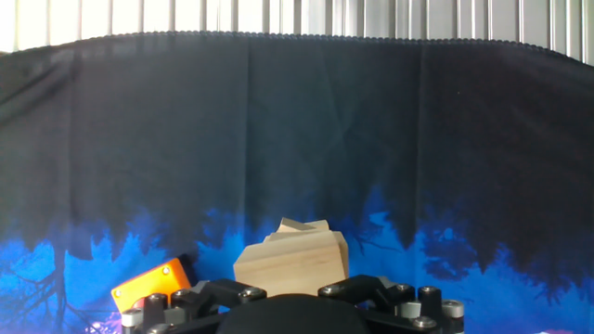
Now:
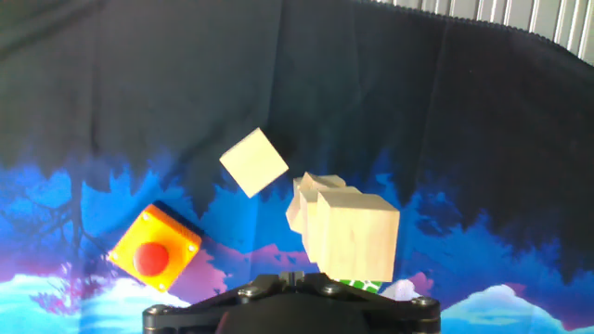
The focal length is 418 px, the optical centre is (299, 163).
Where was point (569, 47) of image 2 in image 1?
[568, 53]
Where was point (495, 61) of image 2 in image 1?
[484, 79]
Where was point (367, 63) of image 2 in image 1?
[343, 98]
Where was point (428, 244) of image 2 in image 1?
[442, 290]
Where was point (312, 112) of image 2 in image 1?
[291, 155]
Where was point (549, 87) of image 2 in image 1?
[554, 98]
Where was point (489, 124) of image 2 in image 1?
[491, 147]
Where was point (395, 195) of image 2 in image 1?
[395, 235]
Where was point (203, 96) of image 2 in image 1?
[178, 151]
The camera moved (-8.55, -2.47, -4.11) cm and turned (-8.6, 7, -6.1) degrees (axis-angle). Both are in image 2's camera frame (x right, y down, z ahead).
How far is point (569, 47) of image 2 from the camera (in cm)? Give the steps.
Match in image 1: (568, 53)
Lens distortion: small
Without the rotation = (568, 53) rotated by (8.6, -7, 6.1) degrees = (524, 20)
Parallax in x = 524 − 569 = -45 px
Pixels from centre = 524 − 299 = 225 px
Depth = (focal length × move right − pixels from centre × move ahead) / parallax = (418 × (-8.55) − 225 × (-4.11)) / (-45) = (-3573.9 − (-924.75)) / (-45) = -2649.15 / (-45) = 58.9 cm
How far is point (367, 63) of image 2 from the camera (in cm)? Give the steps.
Match in image 1: (343, 98)
Lens distortion: small
Without the rotation = (343, 98) rotated by (8.6, -7, 6.1) degrees = (303, 35)
Parallax in x = 303 − 367 = -64 px
Pixels from centre = 303 − 299 = 4 px
Depth = (focal length × move right − pixels from centre × move ahead) / parallax = (418 × (-8.55) − 4 × (-4.11)) / (-64) = (-3573.9 − (-16.44)) / (-64) = -3557.46 / (-64) = 55.6 cm
